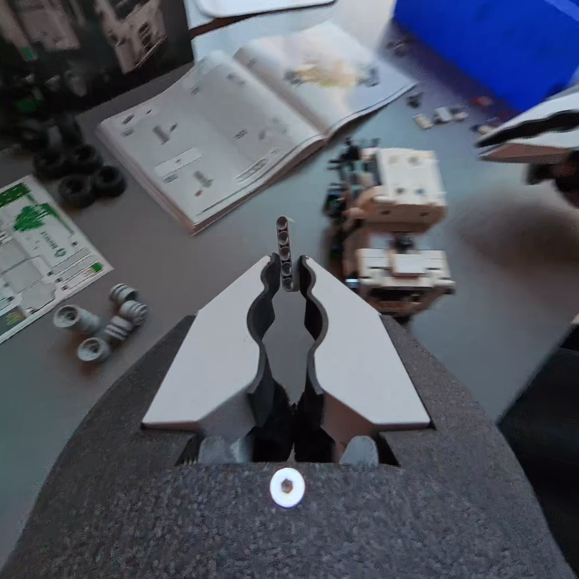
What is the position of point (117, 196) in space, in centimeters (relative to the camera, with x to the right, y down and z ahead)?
(-17.6, -9.5, 29.2)

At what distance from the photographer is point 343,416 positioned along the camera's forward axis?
68mm

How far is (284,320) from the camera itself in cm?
26.2

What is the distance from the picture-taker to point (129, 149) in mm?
309

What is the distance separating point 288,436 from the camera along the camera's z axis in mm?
226

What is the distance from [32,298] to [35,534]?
0.271 metres

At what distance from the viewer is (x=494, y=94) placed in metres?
0.409

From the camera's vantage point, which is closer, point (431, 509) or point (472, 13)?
point (431, 509)

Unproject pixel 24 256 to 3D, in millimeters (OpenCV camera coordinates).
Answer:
(-241, -30, 260)

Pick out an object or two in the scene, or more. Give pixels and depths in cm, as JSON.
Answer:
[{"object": "grey table", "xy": [144, 242], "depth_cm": 27.6}, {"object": "part-built truck", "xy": [391, 227], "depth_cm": 23.1}, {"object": "short grey holed beam", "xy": [285, 253], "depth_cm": 14.5}]

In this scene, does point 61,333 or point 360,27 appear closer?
point 61,333

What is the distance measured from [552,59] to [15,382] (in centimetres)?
65.4

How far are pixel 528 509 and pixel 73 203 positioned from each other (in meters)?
0.360

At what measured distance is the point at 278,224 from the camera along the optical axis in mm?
145

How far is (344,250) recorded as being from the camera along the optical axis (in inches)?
10.83

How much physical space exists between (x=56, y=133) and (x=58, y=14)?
0.105m

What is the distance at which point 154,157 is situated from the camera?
0.308m

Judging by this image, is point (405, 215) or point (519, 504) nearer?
point (519, 504)
